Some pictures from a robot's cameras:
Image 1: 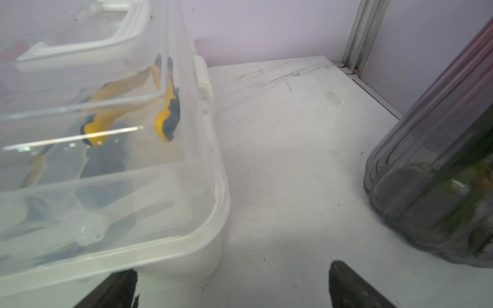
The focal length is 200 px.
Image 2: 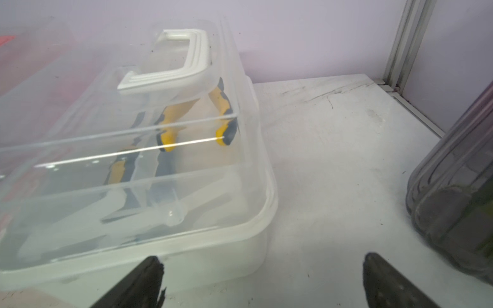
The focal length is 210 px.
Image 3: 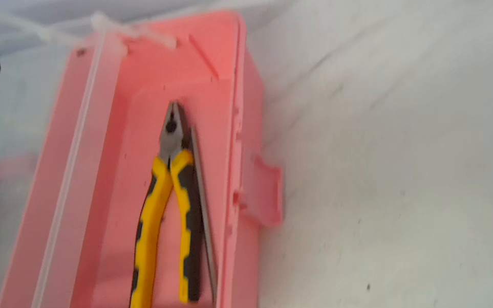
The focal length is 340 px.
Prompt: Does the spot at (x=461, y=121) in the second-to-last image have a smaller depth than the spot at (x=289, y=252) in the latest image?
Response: yes

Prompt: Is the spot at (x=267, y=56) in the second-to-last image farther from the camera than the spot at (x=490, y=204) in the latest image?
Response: yes

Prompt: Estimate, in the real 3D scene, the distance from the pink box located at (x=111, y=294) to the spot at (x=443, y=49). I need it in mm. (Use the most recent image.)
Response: 359 mm

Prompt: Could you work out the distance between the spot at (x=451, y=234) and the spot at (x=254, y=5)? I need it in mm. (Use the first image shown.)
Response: 398 mm

